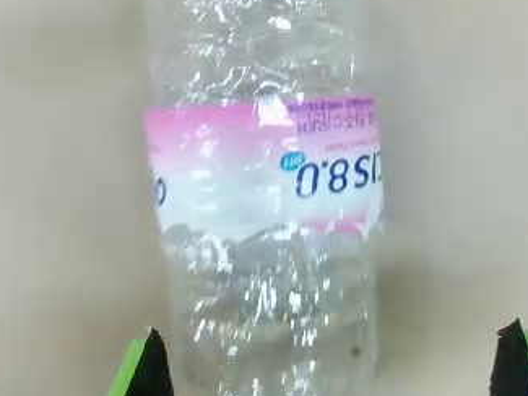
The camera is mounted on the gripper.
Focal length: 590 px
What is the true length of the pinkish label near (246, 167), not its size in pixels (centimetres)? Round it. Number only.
5
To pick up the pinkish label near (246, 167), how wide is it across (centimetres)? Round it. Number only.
3
